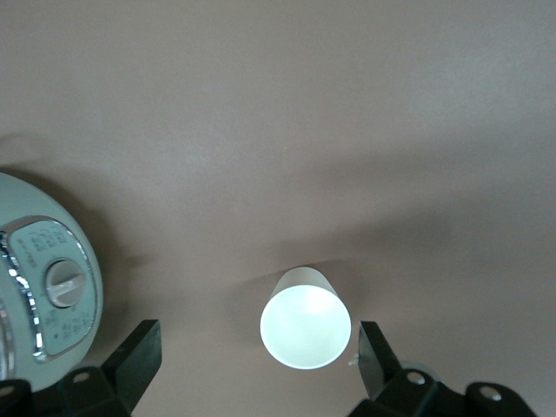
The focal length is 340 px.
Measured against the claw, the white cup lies right.
